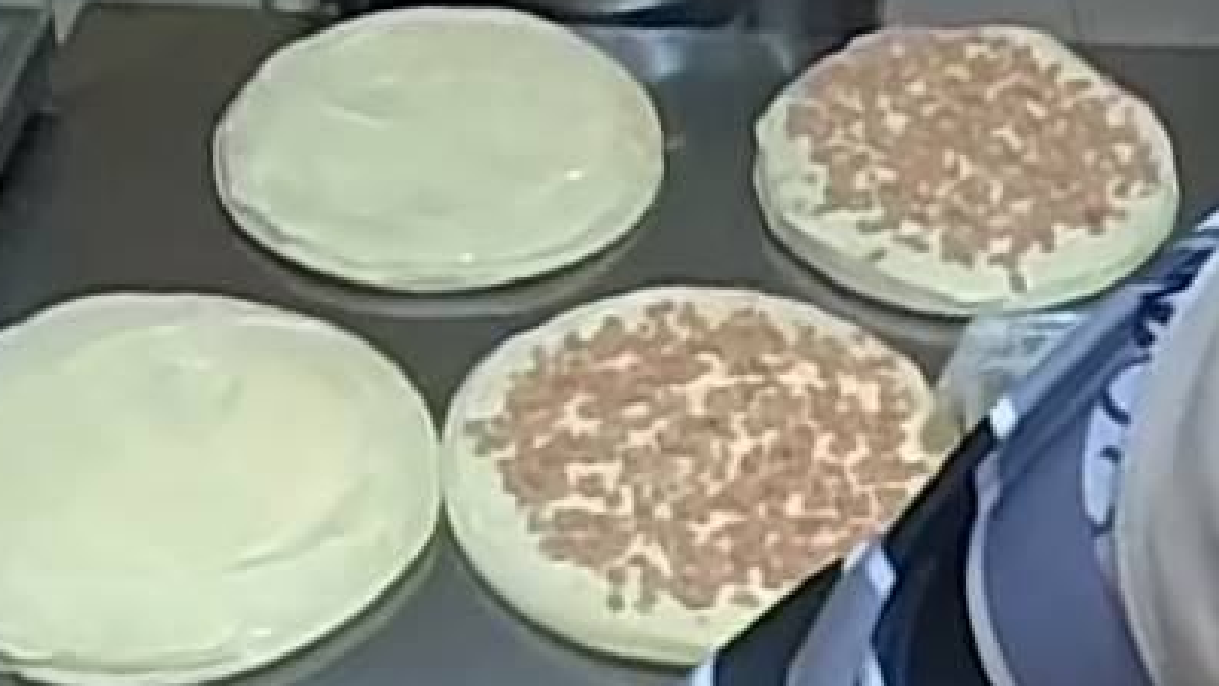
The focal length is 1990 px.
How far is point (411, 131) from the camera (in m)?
0.919
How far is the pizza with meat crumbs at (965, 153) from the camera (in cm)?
93.7
